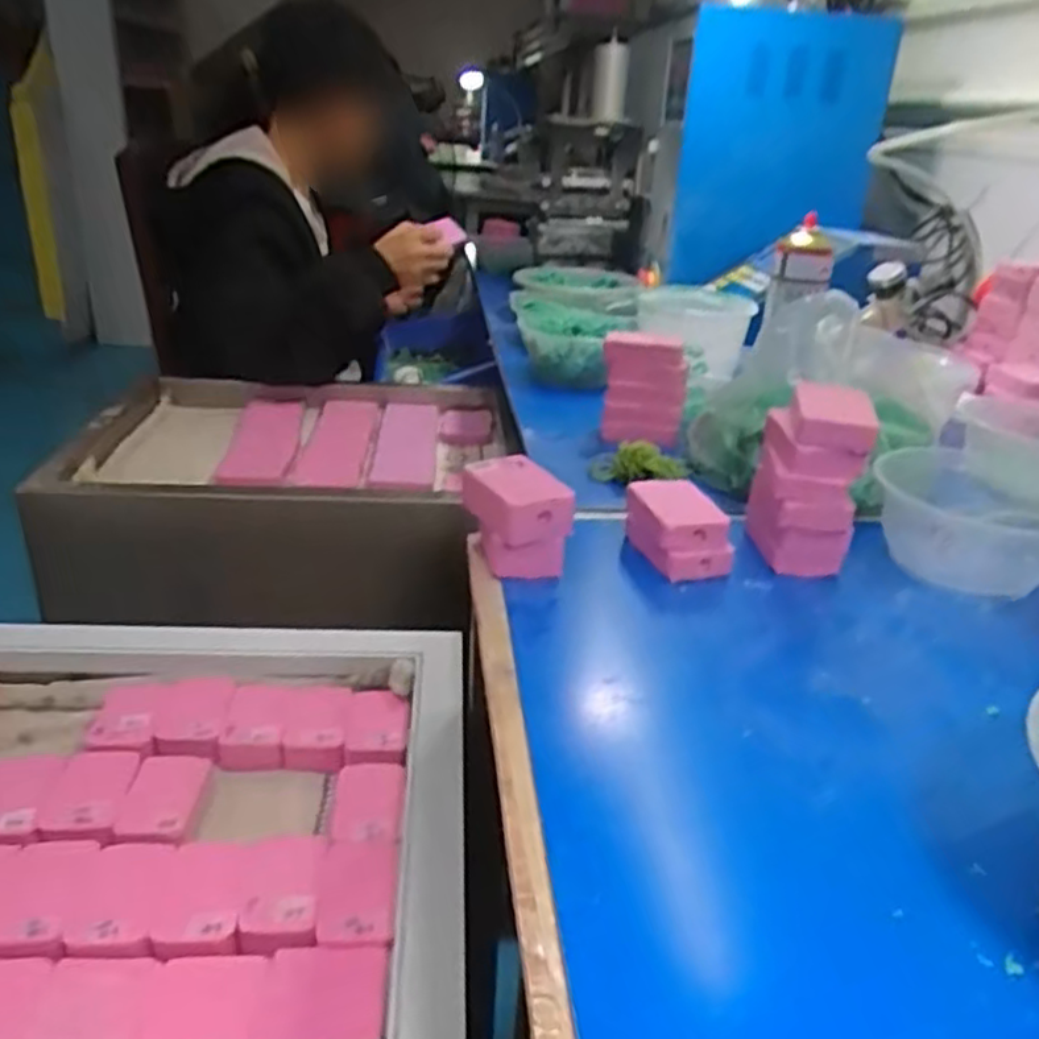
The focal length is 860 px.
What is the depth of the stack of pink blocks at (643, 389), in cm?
80.6
